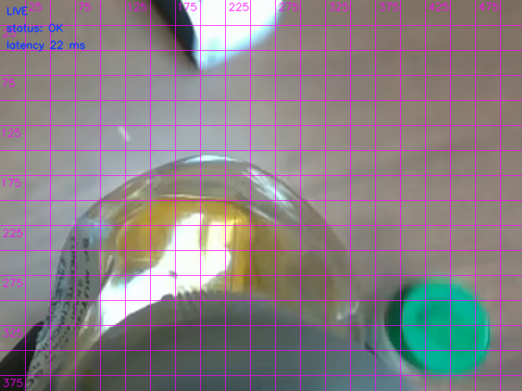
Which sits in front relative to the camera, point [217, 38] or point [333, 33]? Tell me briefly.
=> It's point [217, 38].
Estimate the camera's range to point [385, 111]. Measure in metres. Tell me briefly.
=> The depth is 0.567 meters.
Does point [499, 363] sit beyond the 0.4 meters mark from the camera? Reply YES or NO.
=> YES
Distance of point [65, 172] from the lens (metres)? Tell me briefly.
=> Around 0.463 meters.
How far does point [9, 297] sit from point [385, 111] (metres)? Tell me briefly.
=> Looks like 0.372 meters.
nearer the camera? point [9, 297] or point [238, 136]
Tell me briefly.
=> It looks like point [9, 297] is nearer.
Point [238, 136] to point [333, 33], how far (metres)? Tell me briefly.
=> Straight line: 0.151 meters.
